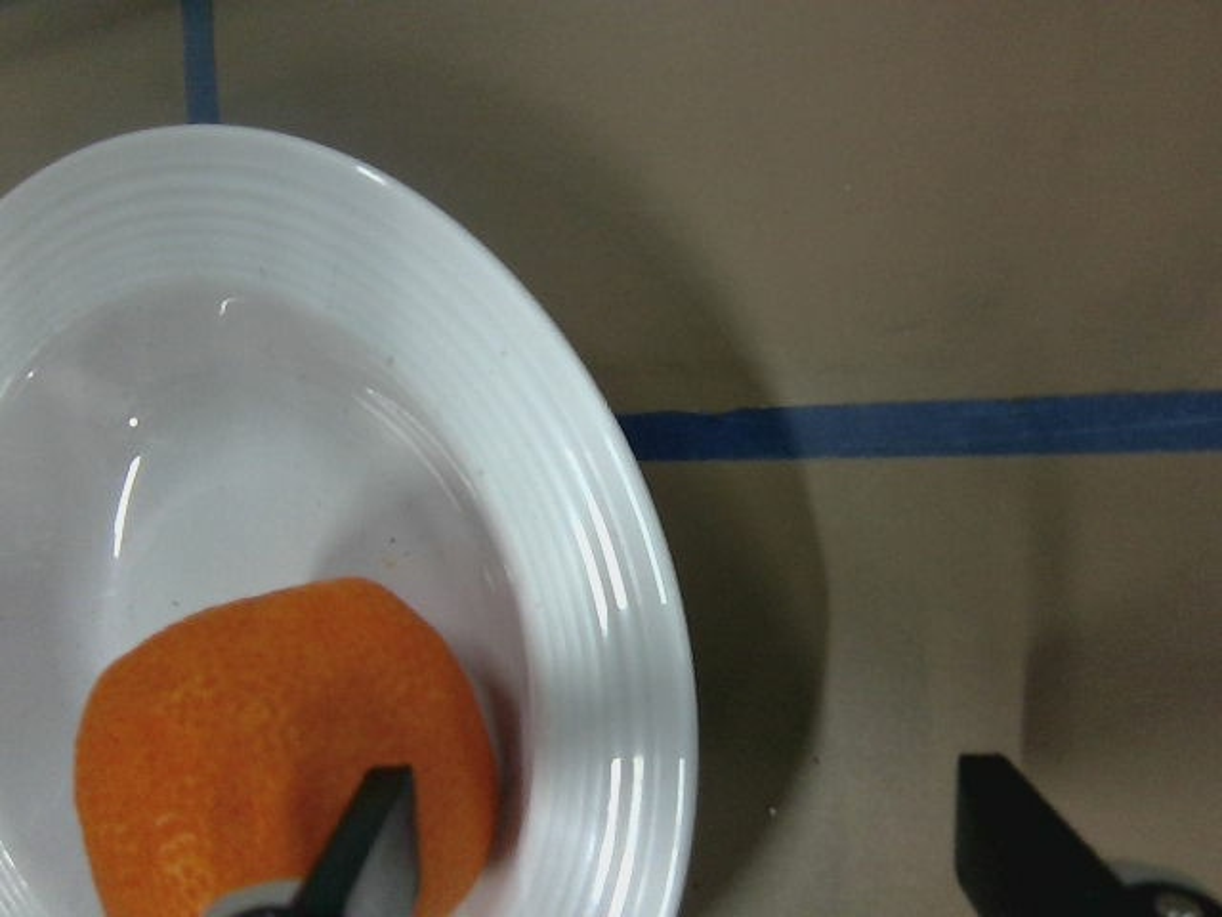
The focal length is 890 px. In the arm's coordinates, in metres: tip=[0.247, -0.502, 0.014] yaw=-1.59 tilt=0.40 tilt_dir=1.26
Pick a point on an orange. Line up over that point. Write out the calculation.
Orange: at (231, 736)
Spot straight below the gripper: (680, 778)
Gap right in the image ≈ -0.059 m
Gap up in the image ≈ 0.015 m
Image right, in the arm's axes = (cos(yaw), sin(yaw)) = (cos(-1.59), sin(-1.59)) = (-0.019, -1.000)
Image up, in the arm's axes = (-sin(yaw), cos(yaw)) = (1.000, -0.019)
Move = gap right × image right + gap up × image up = -0.059 × (-0.019, -1.000) + 0.015 × (1.000, -0.019) = (0.016, 0.059) m
Target = tip + move = (0.247, -0.502) + (0.016, 0.059) = (0.263, -0.443) m
Length of the move = √(0.016² + 0.059²) = 0.061 m
Lined up before the move (within 0.02 m)? 0.061 ≥ 0.02, so no
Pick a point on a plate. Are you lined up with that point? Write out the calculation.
Plate: at (277, 381)
Spot straight below the gripper: (680, 778)
Gap right in the image ≈ -0.087 m
Gap up in the image ≈ 0.075 m
Image right, in the arm's axes = (cos(yaw), sin(yaw)) = (cos(-1.59), sin(-1.59)) = (-0.019, -1.000)
Image up, in the arm's axes = (-sin(yaw), cos(yaw)) = (1.000, -0.019)
Move = gap right × image right + gap up × image up = -0.087 × (-0.019, -1.000) + 0.075 × (1.000, -0.019) = (0.077, 0.086) m
Target = tip + move = (0.247, -0.502) + (0.077, 0.086) = (0.324, -0.416) m
Length of the move = √(0.077² + 0.086²) = 0.115 m
Lined up (within 0.02 m)? 0.115 ≥ 0.02, so no
